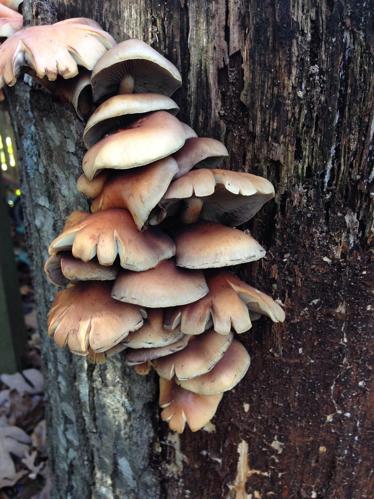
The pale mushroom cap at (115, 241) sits 0.258 meters from the camera.
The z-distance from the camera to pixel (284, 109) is 0.295 meters.
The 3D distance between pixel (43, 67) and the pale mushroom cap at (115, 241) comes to 0.112 meters.
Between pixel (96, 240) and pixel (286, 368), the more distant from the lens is pixel (286, 368).
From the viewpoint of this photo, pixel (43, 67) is 0.264 meters away.
